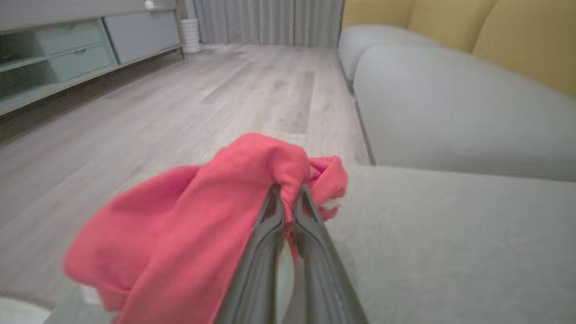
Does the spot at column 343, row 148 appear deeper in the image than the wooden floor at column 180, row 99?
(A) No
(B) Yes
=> (A)
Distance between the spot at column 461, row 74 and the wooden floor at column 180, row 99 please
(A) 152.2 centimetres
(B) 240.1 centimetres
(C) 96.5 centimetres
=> (A)
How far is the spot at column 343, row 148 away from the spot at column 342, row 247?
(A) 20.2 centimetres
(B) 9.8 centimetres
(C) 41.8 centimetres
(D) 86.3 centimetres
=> (D)
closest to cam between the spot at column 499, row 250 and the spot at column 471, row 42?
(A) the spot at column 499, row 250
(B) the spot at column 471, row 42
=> (A)
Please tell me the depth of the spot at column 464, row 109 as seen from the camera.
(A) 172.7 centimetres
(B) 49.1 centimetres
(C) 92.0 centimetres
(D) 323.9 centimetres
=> (B)
